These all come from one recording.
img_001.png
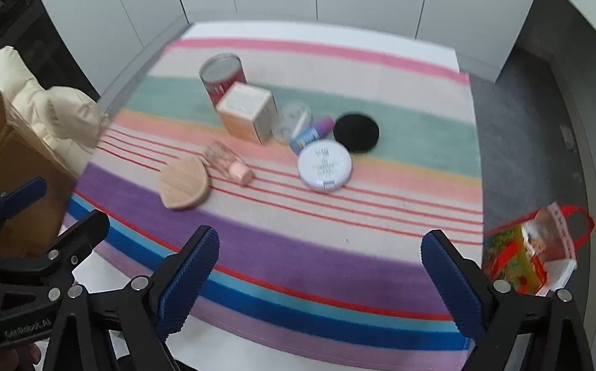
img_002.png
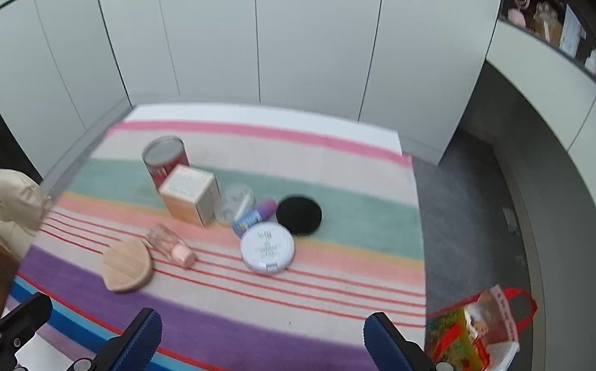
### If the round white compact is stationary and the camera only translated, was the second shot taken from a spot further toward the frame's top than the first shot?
Yes.

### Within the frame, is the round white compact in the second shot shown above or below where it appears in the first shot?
Below.

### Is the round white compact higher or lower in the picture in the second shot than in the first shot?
Lower.

